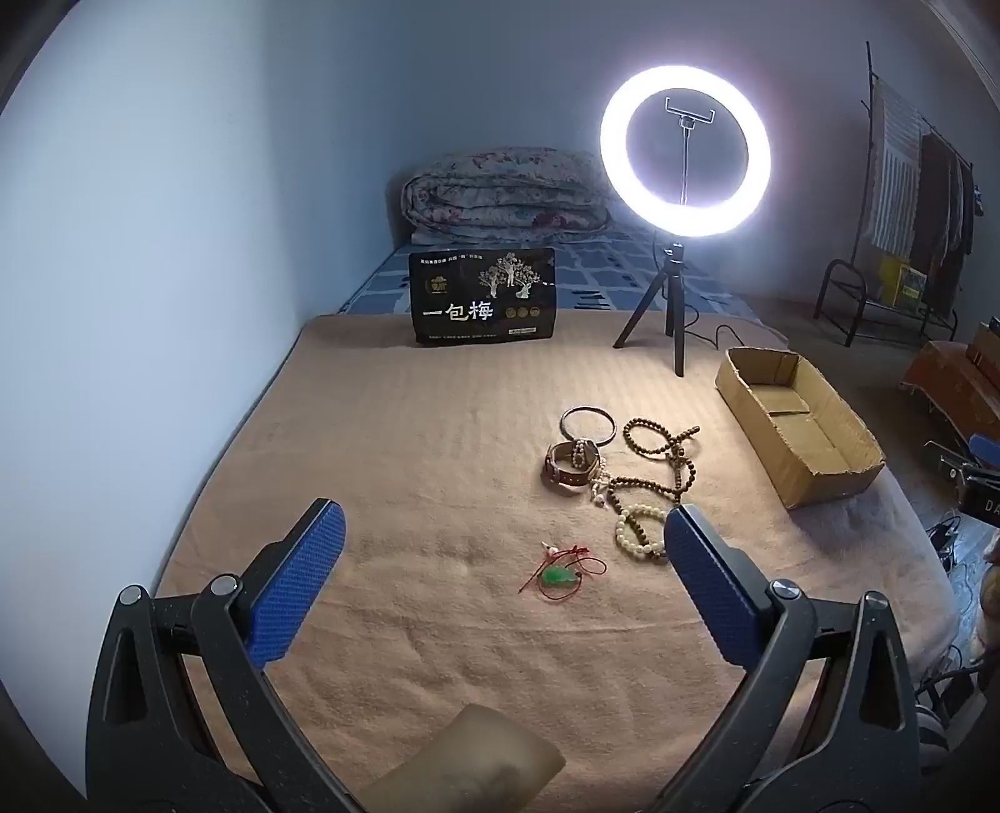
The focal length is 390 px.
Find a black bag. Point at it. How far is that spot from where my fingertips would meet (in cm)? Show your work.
Where the fingertips would meet: at (500, 495), depth ≈ 13.1 cm
Black bag: at (467, 294), depth ≈ 59.5 cm
Ahead = object depth - fingertip depth = 59.5 - 13.1 = 46.4 cm
Right of the fingertips ≈ -5.4 cm
Down from the fingertips ≈ -19.3 cm
Straight-line distance = √(ahead² + right² + down²) = √(46.4² + (-5.4)² + (-19.3)²) = 50.5 cm
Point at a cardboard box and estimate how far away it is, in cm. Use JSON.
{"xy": [817, 453], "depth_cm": 38.7}
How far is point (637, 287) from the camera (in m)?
0.894
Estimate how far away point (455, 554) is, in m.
0.325
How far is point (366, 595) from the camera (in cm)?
28.7
